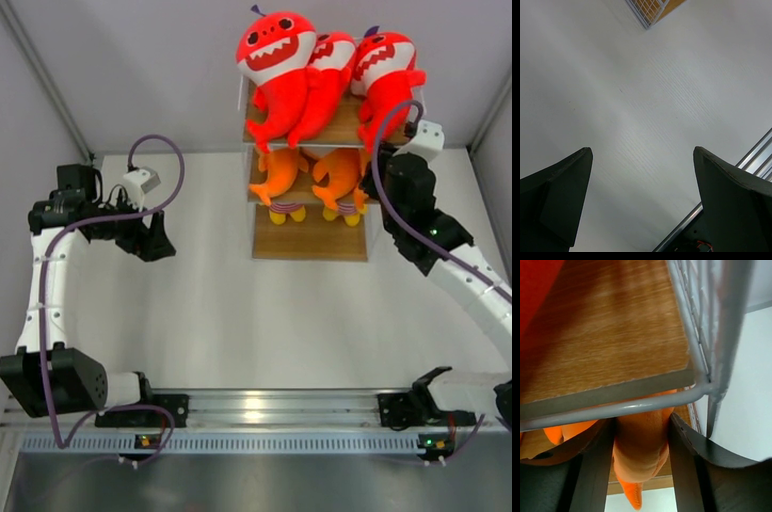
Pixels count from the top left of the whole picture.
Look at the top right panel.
(1) How much is the distance from the shelf near <651, 10> to point <767, 152>?
a. 31 in
b. 15 in
c. 136 in
d. 65 in
Solution: b. 15 in
(2) Which object, point <568, 30> or point <767, 152>, has more distance to the camera?
a. point <767, 152>
b. point <568, 30>
Solution: a. point <767, 152>
(3) What's the distance to the shelf near <651, 10> from the camera position?
a. 20 in
b. 13 in
Solution: b. 13 in
(4) What distance separates point <583, 128> from the camera?
a. 14 in
b. 4 in
c. 7 in
Solution: a. 14 in
(5) How far back from the lens is point <679, 9>?
a. 15 in
b. 36 in
c. 23 in
Solution: a. 15 in
(6) How far do you reckon point <568, 30> is from point <650, 65>?
a. 3 in
b. 11 in
c. 6 in
Solution: c. 6 in
